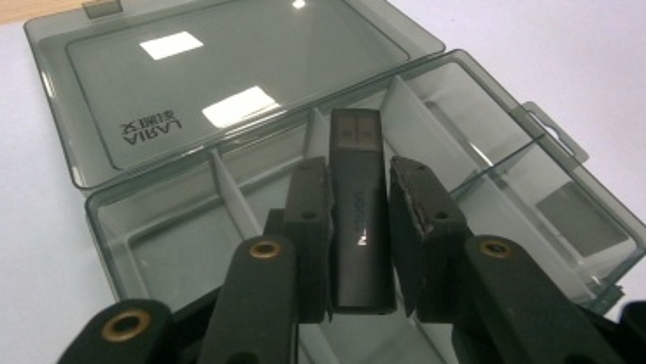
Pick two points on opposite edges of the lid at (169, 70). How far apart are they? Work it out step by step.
Physical span: about 22.7 cm
Endpoints: (52, 108), (386, 3)
Span in the image = sqrt((386 - 52)^2 + (108 - 3)^2) = 350 px
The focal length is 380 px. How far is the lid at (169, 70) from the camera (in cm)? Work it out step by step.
Depth = focal length * physical span / span in the image = 380 * 22.7 / 350 = 24.6 cm
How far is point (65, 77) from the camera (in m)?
0.208
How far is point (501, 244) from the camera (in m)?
0.071
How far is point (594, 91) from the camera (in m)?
0.272
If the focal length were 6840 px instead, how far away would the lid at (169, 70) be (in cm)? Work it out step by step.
Depth = focal length * physical span / span in the image = 6840 * 22.7 / 350 = 443.6 cm
